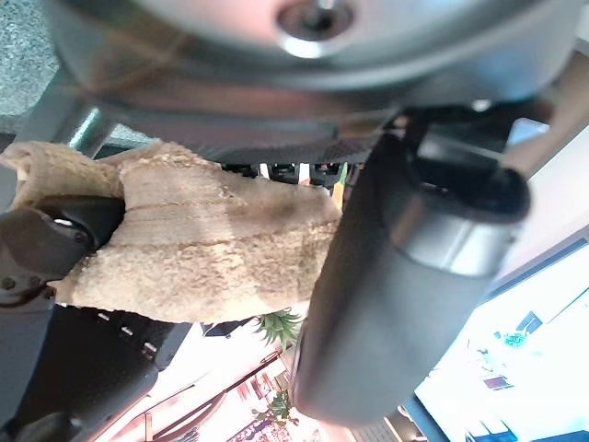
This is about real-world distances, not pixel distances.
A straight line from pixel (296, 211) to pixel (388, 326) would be 2 inches long.
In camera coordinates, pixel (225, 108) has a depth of 2 inches.
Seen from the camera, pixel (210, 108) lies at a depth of 2 inches.
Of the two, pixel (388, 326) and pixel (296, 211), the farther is pixel (296, 211).
